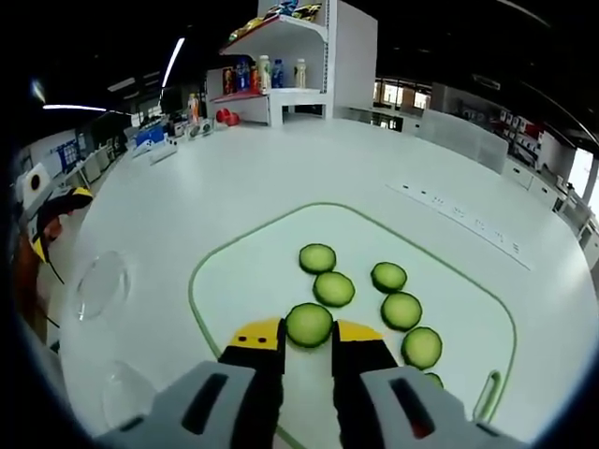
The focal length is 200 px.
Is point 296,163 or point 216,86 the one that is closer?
point 296,163

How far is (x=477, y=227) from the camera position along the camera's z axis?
0.745ft

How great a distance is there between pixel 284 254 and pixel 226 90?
1.312 m

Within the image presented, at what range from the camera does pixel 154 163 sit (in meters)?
0.466

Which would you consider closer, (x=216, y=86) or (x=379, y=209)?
(x=379, y=209)

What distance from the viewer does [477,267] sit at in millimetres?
167

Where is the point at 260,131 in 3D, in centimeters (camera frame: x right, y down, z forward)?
(-19.3, -35.7, 67.2)

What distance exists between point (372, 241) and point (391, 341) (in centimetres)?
10.6

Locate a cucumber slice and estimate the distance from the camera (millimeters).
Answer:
[309,325], 111 millimeters

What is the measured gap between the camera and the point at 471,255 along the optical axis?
7.16 inches

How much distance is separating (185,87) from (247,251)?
22.724 feet

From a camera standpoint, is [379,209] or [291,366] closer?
[291,366]

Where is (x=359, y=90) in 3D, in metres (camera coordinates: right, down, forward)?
(0.708, -1.989, 2.344)

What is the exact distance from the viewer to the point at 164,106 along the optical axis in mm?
3854

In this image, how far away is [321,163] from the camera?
38.1 centimetres

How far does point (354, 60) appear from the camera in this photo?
2009 mm

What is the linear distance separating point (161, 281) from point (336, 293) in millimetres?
171

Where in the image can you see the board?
(225, 281)

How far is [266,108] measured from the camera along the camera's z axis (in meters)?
0.701
